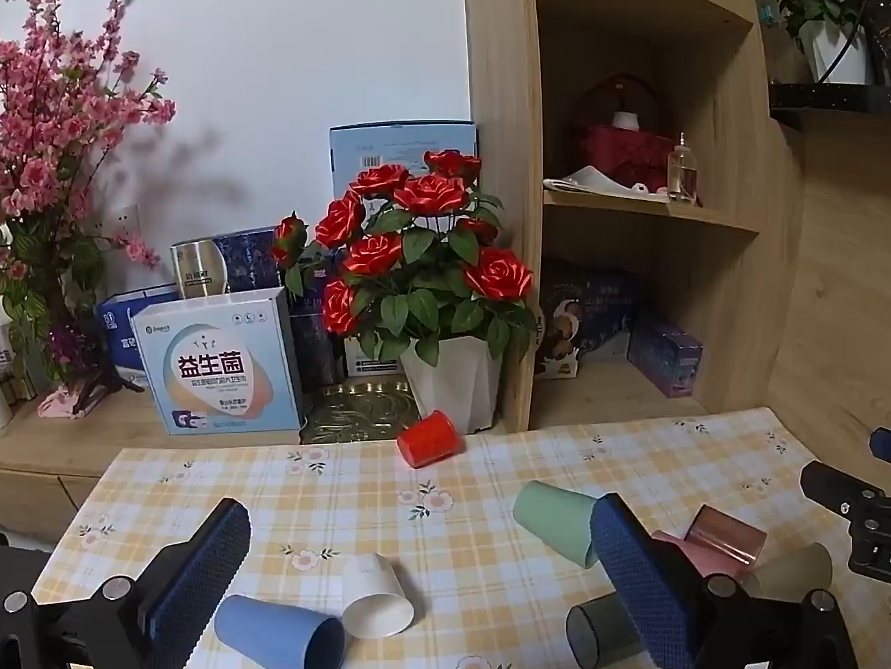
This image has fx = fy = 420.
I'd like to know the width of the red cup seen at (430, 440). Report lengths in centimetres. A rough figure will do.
8 centimetres
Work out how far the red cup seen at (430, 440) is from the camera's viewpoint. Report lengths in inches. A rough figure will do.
21 inches
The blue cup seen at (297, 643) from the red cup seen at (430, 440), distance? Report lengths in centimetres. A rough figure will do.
32 centimetres
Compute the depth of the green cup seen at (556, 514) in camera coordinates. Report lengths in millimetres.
397 millimetres
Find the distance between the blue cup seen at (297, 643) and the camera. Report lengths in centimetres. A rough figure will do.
26 centimetres
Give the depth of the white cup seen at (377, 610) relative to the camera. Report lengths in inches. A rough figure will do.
13 inches
